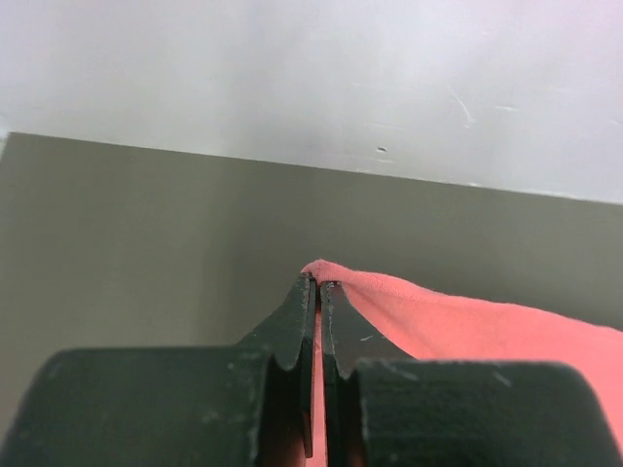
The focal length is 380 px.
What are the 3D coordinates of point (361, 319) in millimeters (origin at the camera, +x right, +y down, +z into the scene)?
(12, 22, 97)

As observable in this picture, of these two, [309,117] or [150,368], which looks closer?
[150,368]

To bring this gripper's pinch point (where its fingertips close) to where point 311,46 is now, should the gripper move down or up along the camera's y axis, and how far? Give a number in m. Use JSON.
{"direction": "up", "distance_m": 0.120}

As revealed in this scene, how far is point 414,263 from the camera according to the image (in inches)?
11.71

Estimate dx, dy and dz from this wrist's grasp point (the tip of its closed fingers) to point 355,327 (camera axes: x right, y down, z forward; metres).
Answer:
(0.008, 0.003, -0.058)

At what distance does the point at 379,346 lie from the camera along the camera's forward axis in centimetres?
8.1

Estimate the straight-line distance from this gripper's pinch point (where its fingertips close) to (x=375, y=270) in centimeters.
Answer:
15.0

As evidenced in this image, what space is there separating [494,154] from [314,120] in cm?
13.6

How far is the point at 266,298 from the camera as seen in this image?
280mm

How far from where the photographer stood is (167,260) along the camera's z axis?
11.12 inches

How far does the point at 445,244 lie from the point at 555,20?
0.168m

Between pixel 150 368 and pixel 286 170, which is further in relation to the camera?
pixel 286 170

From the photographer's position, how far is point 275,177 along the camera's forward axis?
1.023 ft

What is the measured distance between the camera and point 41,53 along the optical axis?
0.226 metres

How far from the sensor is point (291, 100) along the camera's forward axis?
246 mm

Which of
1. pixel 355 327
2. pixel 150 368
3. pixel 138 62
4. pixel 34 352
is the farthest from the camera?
pixel 34 352

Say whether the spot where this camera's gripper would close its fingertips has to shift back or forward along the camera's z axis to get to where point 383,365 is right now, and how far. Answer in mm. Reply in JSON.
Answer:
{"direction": "back", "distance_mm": 116}

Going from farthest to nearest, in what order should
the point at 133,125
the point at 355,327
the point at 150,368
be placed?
the point at 133,125, the point at 355,327, the point at 150,368

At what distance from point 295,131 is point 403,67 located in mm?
94

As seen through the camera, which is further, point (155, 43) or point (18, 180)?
point (18, 180)

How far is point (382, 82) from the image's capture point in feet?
0.734

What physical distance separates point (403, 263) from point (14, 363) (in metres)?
0.281

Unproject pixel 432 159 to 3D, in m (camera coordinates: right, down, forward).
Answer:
(0.090, -0.058, 0.295)

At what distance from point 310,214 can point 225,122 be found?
0.094 m

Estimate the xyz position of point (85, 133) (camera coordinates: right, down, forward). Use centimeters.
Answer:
(-18.6, -8.1, 30.2)

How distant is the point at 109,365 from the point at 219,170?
0.290 metres

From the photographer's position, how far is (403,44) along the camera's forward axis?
0.196 m
